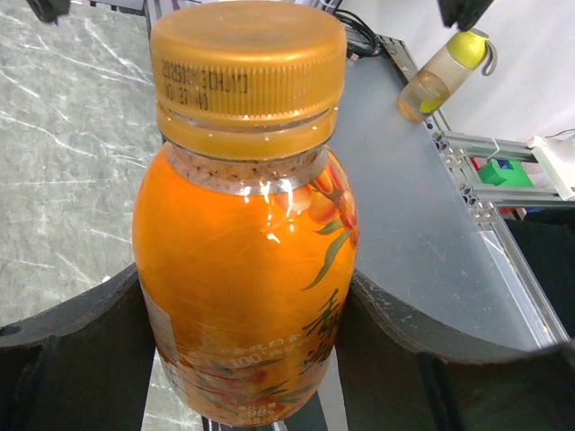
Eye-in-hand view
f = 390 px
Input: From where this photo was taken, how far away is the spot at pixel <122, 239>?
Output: 40 centimetres
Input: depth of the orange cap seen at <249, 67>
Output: 6 centimetres
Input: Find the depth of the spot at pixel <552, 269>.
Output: 78 centimetres
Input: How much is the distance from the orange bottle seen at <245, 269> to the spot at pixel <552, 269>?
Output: 88 centimetres
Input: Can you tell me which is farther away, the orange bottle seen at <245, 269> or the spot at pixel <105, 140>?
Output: the spot at pixel <105, 140>
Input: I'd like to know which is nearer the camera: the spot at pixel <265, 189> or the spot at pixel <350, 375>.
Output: the spot at pixel <265, 189>
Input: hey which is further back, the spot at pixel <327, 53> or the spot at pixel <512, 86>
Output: the spot at pixel <512, 86>
